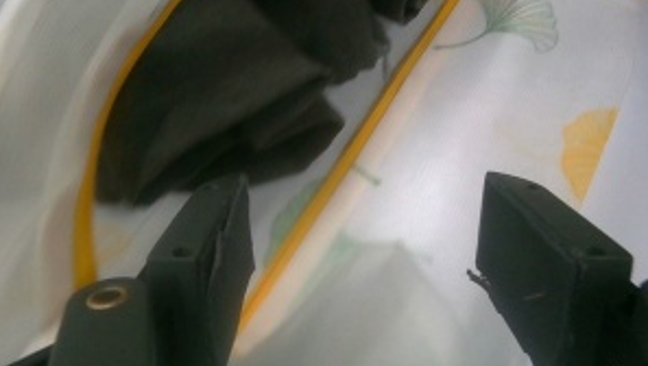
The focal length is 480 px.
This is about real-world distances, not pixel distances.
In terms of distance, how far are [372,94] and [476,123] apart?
4.6cm

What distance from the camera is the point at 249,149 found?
17.3cm

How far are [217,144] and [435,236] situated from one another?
8.7 cm

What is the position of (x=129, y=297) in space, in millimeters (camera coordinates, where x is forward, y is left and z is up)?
(61, 25, -15)

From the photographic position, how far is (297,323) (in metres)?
0.16

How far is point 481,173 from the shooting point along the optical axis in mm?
191

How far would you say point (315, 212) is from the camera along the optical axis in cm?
18.1

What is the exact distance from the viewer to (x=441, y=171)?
19.0cm

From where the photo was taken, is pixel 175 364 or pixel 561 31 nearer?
pixel 175 364

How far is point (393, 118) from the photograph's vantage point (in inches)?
7.83

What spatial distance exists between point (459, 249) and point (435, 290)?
0.02 metres

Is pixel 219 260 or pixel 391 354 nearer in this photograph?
pixel 219 260

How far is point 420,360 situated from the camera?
6.36 inches

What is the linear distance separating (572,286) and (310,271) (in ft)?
0.36

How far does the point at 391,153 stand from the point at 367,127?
0.01 m

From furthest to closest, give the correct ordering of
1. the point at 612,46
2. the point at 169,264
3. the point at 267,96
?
the point at 612,46, the point at 267,96, the point at 169,264

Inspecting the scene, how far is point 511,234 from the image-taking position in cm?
8.9

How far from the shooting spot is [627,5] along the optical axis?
0.762 feet

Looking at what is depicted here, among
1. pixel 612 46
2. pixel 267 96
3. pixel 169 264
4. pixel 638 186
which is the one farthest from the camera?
pixel 612 46

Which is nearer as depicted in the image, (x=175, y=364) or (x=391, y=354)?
(x=175, y=364)

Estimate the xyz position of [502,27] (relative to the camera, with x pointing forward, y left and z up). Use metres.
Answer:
(0.222, -0.084, 0.074)

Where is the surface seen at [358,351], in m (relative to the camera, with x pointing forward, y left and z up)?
(0.162, -0.012, -0.057)

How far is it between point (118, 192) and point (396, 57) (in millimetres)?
129
